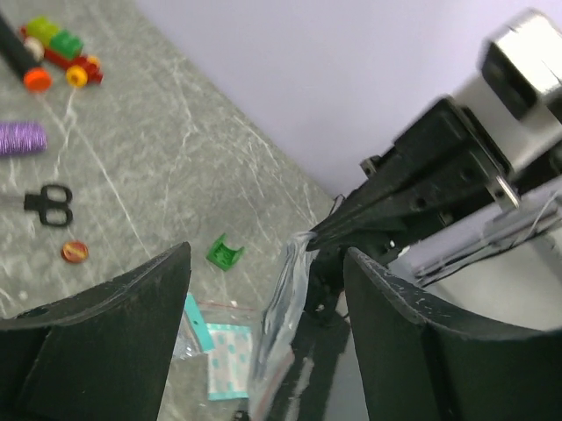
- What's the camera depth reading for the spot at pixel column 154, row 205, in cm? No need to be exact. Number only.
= 49
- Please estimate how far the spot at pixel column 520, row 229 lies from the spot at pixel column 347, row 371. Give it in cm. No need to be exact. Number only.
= 47
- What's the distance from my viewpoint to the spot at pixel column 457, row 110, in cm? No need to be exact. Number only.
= 21
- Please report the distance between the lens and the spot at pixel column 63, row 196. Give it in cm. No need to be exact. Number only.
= 41
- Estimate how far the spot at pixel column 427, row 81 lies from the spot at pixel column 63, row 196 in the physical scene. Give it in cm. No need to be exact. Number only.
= 66
